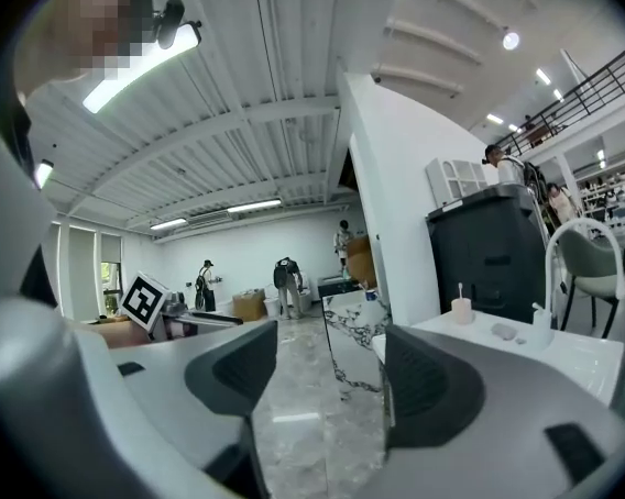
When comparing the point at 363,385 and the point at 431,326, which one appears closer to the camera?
the point at 431,326

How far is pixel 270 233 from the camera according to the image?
4.349 metres

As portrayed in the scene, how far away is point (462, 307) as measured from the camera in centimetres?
50.0

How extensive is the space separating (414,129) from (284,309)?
4.118 meters

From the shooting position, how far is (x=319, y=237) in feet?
14.121

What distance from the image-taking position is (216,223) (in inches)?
165.76

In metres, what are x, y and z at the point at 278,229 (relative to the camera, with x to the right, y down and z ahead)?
(-0.891, -0.534, 4.349)

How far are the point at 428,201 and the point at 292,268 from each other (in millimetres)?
2677

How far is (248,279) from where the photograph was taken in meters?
4.305

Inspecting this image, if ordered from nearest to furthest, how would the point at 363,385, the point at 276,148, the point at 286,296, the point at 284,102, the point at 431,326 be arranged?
the point at 431,326
the point at 363,385
the point at 284,102
the point at 276,148
the point at 286,296

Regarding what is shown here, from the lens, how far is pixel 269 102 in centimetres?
142.5

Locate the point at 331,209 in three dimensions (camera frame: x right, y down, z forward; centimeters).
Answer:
(49.5, -105.0, 422.1)

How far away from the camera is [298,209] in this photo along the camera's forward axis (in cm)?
424.6

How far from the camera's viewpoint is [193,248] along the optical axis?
4.380m

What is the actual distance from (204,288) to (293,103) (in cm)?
416.7

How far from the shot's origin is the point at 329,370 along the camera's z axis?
1.538m

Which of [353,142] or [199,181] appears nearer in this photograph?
[353,142]

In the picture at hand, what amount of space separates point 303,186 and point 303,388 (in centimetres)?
322.3

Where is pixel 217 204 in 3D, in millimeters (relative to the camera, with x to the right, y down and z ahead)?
(-2317, -1056, 3699)

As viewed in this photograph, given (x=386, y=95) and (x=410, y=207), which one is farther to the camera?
(x=386, y=95)

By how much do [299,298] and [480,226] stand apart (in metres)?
3.448

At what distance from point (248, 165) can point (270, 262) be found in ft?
8.159

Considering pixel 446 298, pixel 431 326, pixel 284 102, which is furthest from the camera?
pixel 284 102
